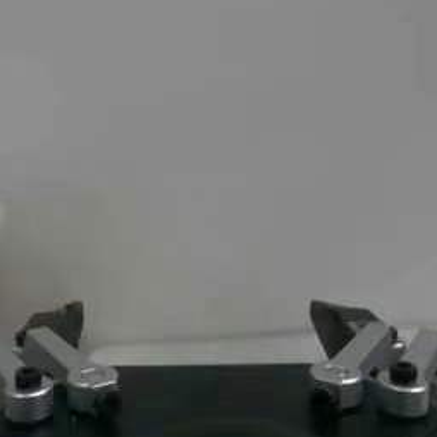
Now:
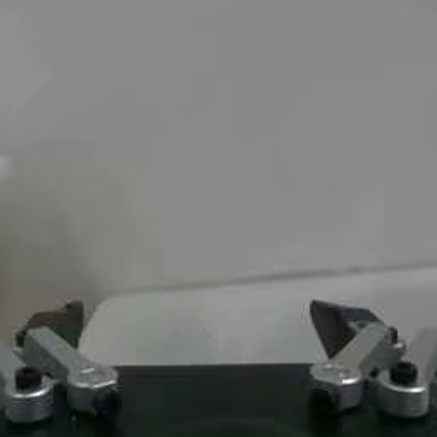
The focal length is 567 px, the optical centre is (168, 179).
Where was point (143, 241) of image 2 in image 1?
[135, 292]
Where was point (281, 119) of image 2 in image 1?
[276, 174]
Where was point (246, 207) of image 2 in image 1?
[240, 261]
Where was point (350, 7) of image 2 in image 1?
[346, 67]
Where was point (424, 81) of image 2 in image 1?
[418, 141]
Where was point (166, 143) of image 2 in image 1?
[160, 194]
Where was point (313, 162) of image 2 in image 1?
[308, 218]
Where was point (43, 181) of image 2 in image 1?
[36, 228]
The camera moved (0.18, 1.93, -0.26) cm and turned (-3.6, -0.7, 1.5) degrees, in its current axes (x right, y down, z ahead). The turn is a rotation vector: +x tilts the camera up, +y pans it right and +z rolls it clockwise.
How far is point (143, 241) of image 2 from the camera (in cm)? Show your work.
In image 1: (135, 292)
Lens distortion: small
With the camera's turn undone = (135, 292) rotated by (3.6, 0.7, -1.5) degrees = (145, 256)
Disparity in y = 256 - 241 = 15 px
Pixels from centre = 256 - 179 = 77 px
Depth = (focal length · move down - pixels from centre · move ahead) / disparity = (567 · 1.93 - 77 · (-0.26)) / 15 = (1094.31 - (-20.02)) / 15 = 1114.33 / 15 = 74.3 cm
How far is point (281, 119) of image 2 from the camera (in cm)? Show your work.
In image 1: (276, 174)
Lens distortion: small
With the camera's turn undone = (276, 174) rotated by (3.6, 0.7, -1.5) degrees = (283, 135)
Disparity in y = 135 - 119 = 16 px
Pixels from centre = 135 - 179 = -44 px
Depth = (focal length · move down - pixels from centre · move ahead) / disparity = (567 · 1.93 - (-44) · (-0.26)) / 16 = (1094.31 - 11.44) / 16 = 1082.87 / 16 = 67.7 cm
